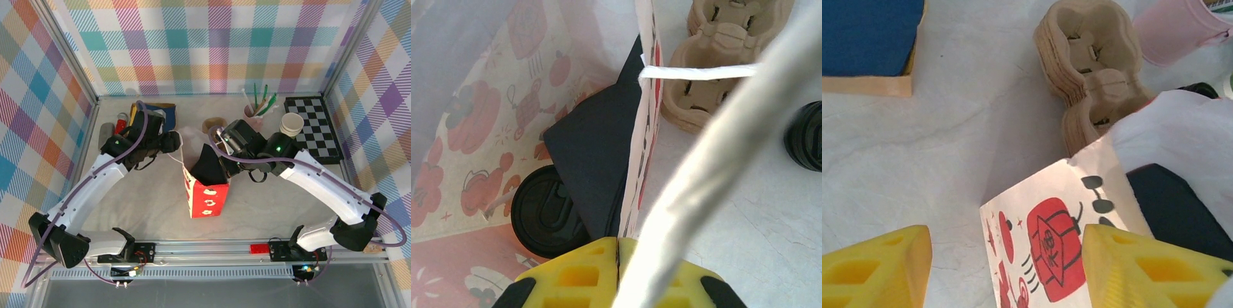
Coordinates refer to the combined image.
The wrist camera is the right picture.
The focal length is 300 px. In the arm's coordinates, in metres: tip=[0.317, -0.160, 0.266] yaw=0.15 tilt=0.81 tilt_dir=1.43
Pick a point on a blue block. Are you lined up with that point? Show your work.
Blue block: at (839, 2)
Where the gripper would land, going straight down: (936, 229)
Offset right in the picture ≈ -0.118 m
Offset up in the picture ≈ 0.225 m
Picture right, in the arm's axes = (cos(yaw), sin(yaw)) = (cos(0.15), sin(0.15)) = (0.989, 0.149)
Picture up, in the arm's axes = (-sin(yaw), cos(yaw)) = (-0.149, 0.989)
Move = offset right · picture right + offset up · picture up = -0.118 · (0.989, 0.149) + 0.225 · (-0.149, 0.989) = (-0.150, 0.205) m
Goal = tip + move = (0.317, -0.160) + (-0.150, 0.205) = (0.167, 0.045) m
Distance to move = √((-0.150)² + 0.205²) = 0.254 m
Lined up (within 0.02 m)? 0.254 ≥ 0.02, so no
